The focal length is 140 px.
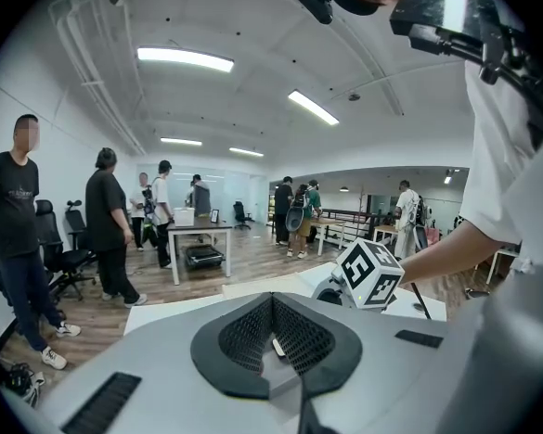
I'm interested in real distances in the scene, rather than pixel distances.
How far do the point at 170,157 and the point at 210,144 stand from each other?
1599 millimetres

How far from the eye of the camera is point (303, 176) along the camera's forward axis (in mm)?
5022

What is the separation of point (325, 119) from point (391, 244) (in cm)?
433.1

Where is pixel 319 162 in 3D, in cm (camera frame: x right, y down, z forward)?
(155.4, -176.8, 428.2)

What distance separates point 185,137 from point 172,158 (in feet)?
2.936

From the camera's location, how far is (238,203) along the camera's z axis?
582.6cm

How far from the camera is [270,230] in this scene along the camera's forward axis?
5.650 meters

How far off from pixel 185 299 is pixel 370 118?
5.128 meters

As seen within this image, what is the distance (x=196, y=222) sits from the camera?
1999 mm

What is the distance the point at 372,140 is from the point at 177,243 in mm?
5048

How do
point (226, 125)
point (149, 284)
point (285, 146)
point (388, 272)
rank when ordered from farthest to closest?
point (285, 146)
point (226, 125)
point (149, 284)
point (388, 272)

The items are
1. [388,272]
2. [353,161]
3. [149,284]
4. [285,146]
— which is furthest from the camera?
[285,146]

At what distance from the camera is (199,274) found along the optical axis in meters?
1.897

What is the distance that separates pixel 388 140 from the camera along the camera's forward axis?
2.518 m

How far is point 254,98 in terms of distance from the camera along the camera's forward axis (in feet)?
9.728

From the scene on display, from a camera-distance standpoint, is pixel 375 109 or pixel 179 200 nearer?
pixel 375 109

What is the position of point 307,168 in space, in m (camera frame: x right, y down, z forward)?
(1.260, -1.712, 4.716)

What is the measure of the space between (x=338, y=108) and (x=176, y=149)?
17.681 ft

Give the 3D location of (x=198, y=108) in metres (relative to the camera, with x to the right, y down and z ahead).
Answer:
(-2.093, -3.127, 3.230)

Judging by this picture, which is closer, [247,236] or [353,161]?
[353,161]

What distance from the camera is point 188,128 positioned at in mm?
4045

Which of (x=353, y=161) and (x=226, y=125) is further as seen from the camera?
(x=226, y=125)

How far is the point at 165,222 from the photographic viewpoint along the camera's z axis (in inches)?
69.98
